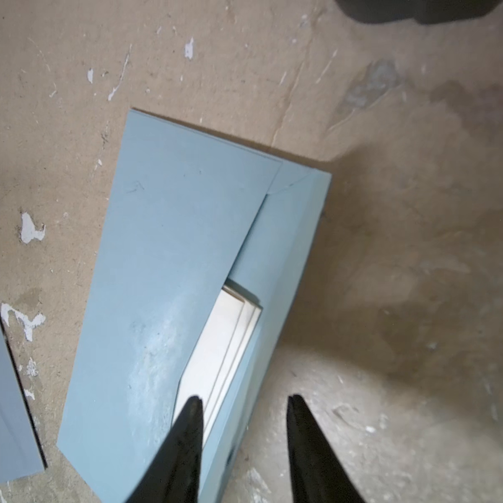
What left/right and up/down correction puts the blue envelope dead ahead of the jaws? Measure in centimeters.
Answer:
1.4 to the left, then 4.4 up
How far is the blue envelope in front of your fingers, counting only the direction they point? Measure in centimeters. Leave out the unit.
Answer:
6.5
